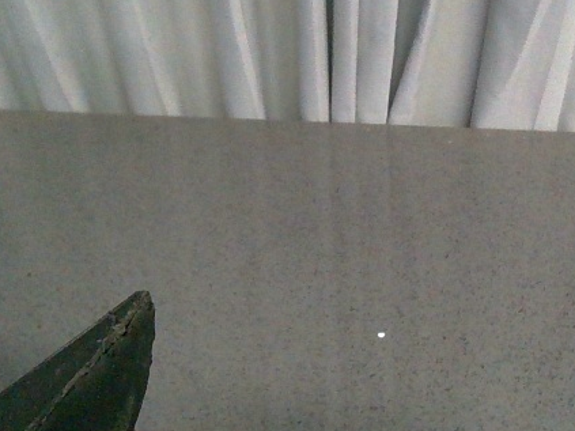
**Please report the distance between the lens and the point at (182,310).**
approx. 43.4 centimetres

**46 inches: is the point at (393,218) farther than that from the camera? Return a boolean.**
false

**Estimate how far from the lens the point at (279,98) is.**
approx. 72.2 centimetres

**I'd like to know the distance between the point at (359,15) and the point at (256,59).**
approx. 15.3 centimetres

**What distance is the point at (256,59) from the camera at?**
approx. 68.3 centimetres

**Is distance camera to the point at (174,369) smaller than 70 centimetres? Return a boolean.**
true

